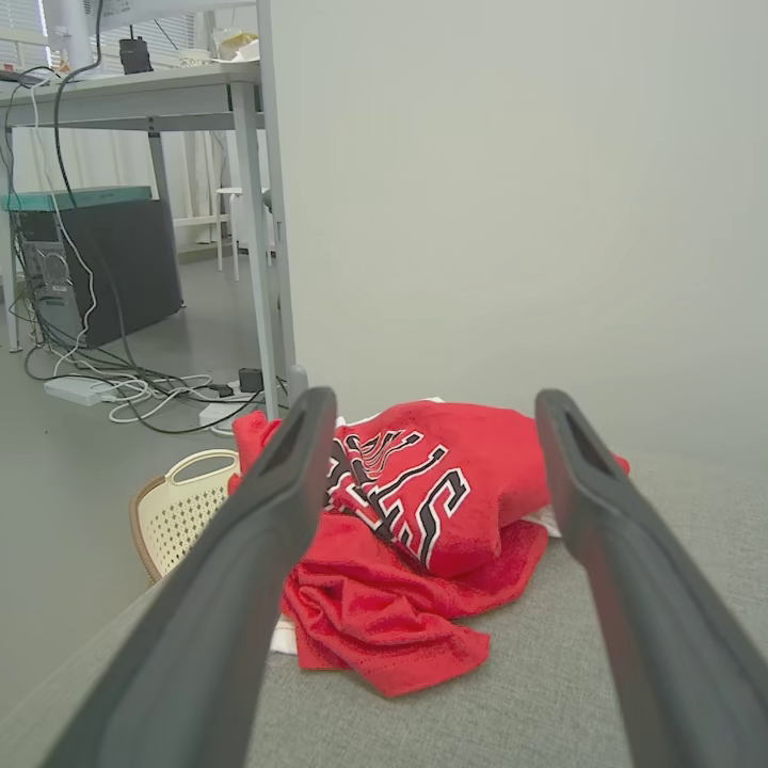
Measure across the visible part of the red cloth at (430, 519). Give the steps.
Actual size ~ 17.0 cm
Edges: (375, 686), (468, 404)
Apparent size = sqrt((468 - 375)**2 + (686 - 404)**2) = 297 px
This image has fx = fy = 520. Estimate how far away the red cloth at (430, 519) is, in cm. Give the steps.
Depth = focal length * actual size / apparent size = 520 * 17.0 / 297 = 29.8 cm
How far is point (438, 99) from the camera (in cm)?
73.0
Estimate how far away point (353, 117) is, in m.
0.791
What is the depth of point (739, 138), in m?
0.604
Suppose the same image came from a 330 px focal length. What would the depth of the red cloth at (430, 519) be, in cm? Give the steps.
Depth = focal length * actual size / apparent size = 330 * 17.0 / 297 = 18.9 cm
